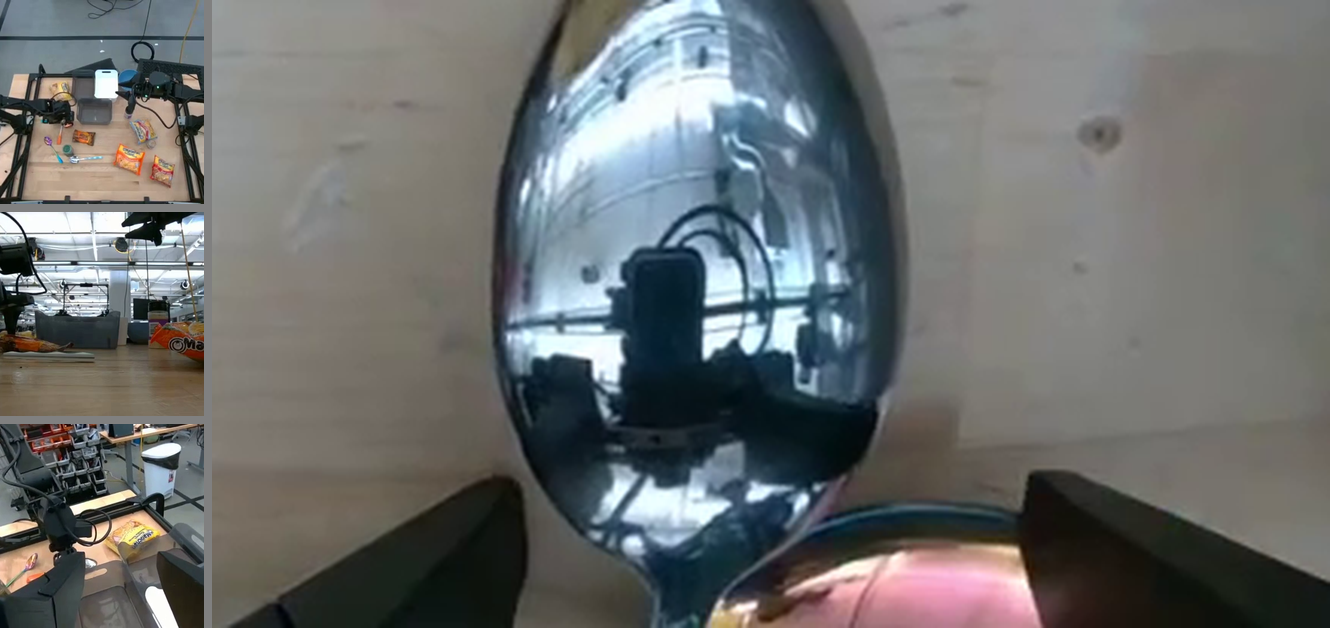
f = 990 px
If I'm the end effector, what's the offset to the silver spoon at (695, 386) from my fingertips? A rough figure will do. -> 8 mm to the left, 19 mm up, 12 mm back.
